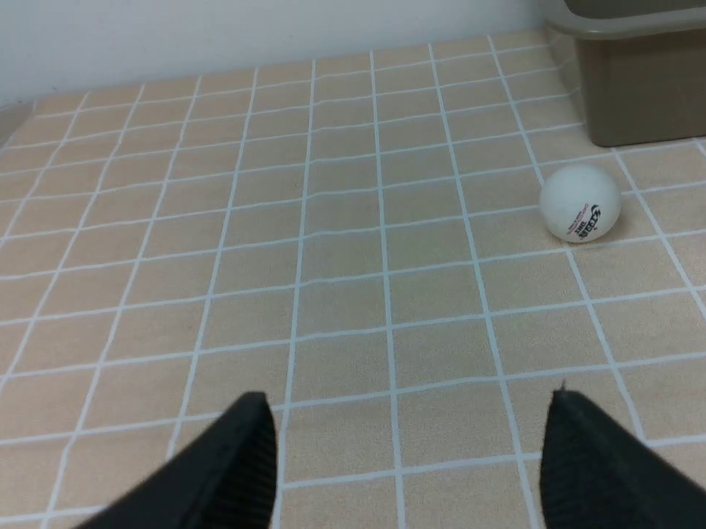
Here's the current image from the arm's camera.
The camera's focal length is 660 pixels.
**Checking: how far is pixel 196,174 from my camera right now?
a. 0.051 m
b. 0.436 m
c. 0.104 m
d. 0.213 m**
b

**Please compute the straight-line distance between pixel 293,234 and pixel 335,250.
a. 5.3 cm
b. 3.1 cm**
b

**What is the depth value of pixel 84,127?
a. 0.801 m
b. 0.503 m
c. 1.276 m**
b

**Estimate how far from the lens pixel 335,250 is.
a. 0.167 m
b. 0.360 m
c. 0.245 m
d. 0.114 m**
b

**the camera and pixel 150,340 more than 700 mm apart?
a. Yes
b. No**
b

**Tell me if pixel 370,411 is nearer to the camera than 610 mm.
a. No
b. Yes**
b

